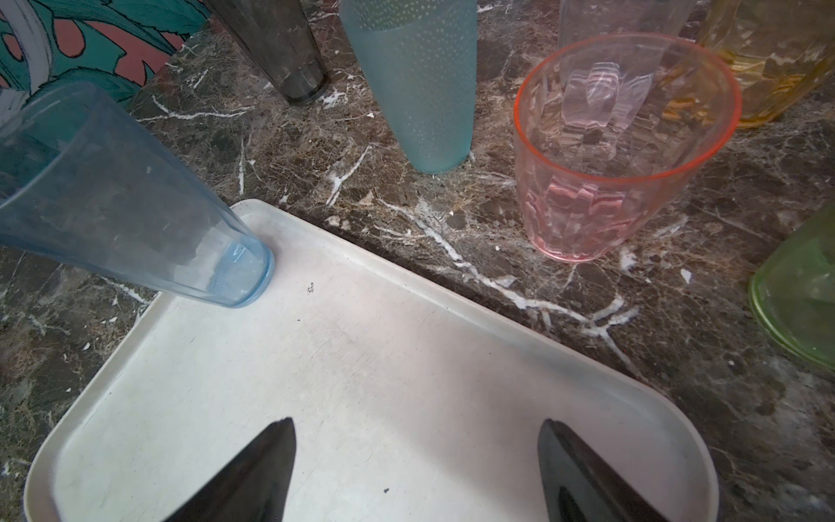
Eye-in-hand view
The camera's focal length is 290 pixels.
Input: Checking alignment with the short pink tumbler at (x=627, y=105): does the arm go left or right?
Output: right
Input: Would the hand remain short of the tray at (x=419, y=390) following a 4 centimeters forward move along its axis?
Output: Yes
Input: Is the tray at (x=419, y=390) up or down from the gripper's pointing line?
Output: down
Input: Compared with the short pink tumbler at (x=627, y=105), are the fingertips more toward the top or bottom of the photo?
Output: Bottom
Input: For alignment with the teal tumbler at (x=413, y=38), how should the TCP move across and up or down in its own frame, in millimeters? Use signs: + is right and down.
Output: (2, -119)
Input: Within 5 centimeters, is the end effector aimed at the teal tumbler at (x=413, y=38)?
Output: No
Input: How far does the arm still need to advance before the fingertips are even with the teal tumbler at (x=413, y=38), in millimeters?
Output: 125
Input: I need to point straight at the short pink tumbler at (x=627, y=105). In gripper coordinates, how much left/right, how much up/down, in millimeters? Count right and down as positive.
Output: (116, -90)
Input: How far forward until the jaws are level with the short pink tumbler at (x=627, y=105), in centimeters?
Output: 11.3
